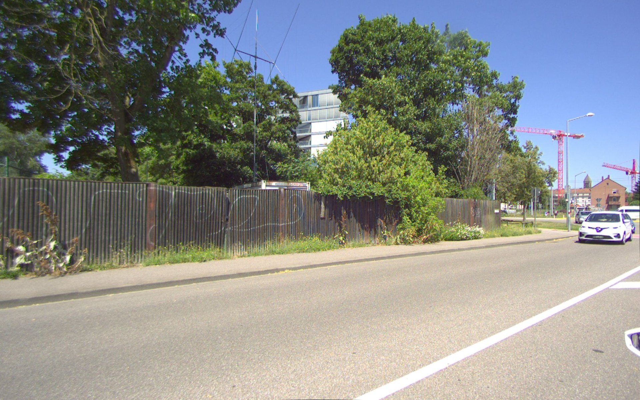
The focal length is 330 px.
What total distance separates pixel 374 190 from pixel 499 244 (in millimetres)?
5987

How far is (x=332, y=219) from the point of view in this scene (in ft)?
40.5

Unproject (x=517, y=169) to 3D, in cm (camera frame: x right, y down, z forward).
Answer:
(2284, -376, 3846)

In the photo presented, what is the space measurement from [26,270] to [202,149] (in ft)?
68.8

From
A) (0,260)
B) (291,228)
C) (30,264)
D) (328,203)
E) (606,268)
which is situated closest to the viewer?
(0,260)

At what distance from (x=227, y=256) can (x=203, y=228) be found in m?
1.07

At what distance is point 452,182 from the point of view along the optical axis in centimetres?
2250

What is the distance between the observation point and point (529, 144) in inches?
1424

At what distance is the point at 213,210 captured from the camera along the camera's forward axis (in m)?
9.57

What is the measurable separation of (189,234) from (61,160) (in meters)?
13.4

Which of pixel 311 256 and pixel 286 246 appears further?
pixel 286 246

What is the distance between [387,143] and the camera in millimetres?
18826

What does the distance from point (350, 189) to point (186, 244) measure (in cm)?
621

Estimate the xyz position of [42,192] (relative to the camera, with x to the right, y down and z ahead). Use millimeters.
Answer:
(-6358, -213, 7442)

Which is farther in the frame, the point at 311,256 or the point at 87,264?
the point at 311,256

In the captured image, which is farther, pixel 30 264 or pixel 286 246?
pixel 286 246

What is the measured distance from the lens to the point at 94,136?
59.0ft

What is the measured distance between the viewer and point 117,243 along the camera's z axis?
8.26m

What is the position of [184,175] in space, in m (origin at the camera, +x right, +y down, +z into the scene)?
(-12.82, -2.37, 30.43)

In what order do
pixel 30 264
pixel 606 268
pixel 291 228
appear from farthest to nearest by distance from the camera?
pixel 291 228 > pixel 606 268 > pixel 30 264

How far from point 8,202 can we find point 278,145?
98.3ft

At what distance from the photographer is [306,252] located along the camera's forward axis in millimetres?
10451

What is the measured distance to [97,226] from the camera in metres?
8.02
